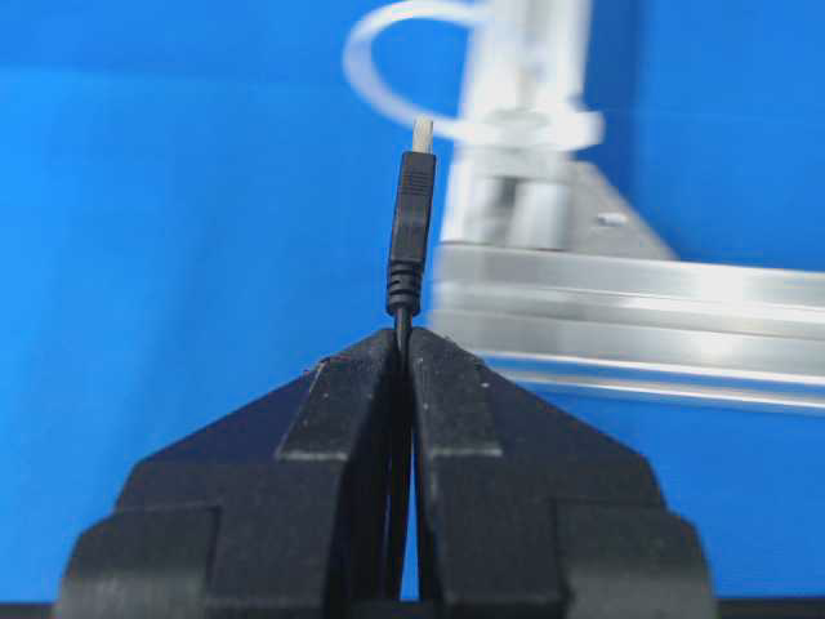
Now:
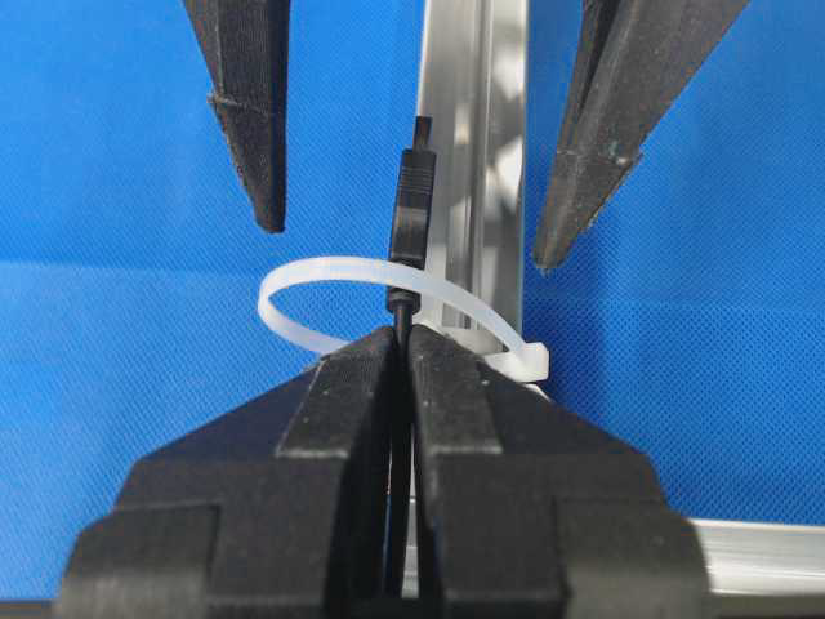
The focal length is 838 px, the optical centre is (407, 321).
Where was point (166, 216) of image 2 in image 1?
[254, 43]
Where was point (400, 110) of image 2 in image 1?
out of view
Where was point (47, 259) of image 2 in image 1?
[151, 79]
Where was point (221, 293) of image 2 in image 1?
[301, 106]
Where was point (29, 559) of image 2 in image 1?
[138, 314]
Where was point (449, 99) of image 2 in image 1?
out of view
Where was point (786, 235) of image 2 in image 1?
[812, 60]
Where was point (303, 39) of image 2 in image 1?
out of view
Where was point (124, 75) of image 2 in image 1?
out of view
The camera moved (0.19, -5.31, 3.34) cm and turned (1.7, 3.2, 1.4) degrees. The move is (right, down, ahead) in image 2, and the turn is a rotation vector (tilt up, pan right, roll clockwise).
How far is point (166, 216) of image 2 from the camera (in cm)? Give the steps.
Same point in image 1: (254, 43)
Lens distortion: small
Corrected for the turn = (254, 43) rotated by (-1.7, -3.2, -1.4) degrees = (200, 72)
Parallax in y = 72 - 216 = -144 px
Pixels from centre = 72 - 321 = -249 px
Depth = (focal length * move down - pixels from centre * move ahead) / parallax = (838 * (-5.31) - (-249) * 3.34) / (-144) = (-4449.78 - (-831.66)) / (-144) = -3618.12 / (-144) = 25.1 cm
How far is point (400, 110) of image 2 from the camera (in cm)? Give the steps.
Same point in image 1: out of view, so can't triangulate
Depth by eye: about 26.3 cm
